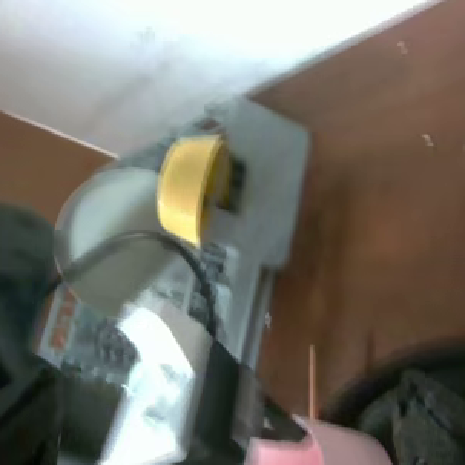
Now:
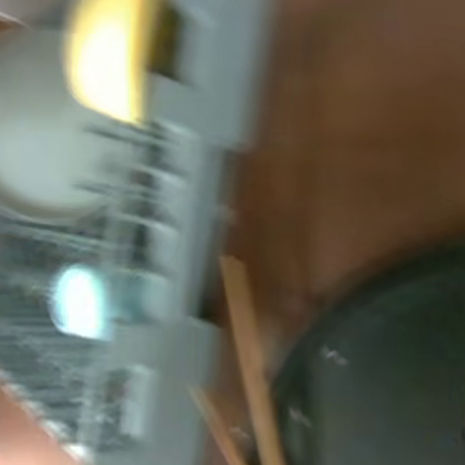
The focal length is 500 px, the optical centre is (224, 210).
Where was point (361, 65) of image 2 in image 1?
[375, 206]
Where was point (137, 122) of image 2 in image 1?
[200, 243]
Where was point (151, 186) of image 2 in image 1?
[207, 294]
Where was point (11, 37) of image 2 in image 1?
[113, 175]
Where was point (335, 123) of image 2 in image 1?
[355, 250]
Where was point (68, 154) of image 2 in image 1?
[147, 266]
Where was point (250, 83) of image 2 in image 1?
[293, 216]
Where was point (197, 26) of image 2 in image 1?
[252, 173]
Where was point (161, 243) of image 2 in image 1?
hidden
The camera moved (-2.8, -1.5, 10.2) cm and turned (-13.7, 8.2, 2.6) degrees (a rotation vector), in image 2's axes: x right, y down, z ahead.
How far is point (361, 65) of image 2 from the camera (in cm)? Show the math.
Match in image 1: (375, 206)
Lens distortion: small
Without the rotation = (375, 206) rotated by (13.7, -8.2, -2.6) degrees = (300, 80)
Shift in x = 300 - 361 = -61 px
Pixels from centre = 300 - 224 = 76 px
Depth = (focal length × move right - pixels from centre × move ahead) / shift = (500 × (-2.8) - 76 × 10.2) / (-61) = (-1400 - 775.2) / (-61) = -2175.2 / (-61) = 35.7 cm
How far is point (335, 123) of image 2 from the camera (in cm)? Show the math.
Match in image 1: (355, 250)
Lens distortion: small
Without the rotation = (355, 250) rotated by (13.7, -8.2, -2.6) degrees = (280, 126)
Shift in x = 280 - 335 = -55 px
Pixels from centre = 280 - 224 = 56 px
Depth = (focal length × move right - pixels from centre × move ahead) / shift = (500 × (-2.8) - 56 × 10.2) / (-55) = (-1400 - 571.2) / (-55) = -1971.2 / (-55) = 35.8 cm
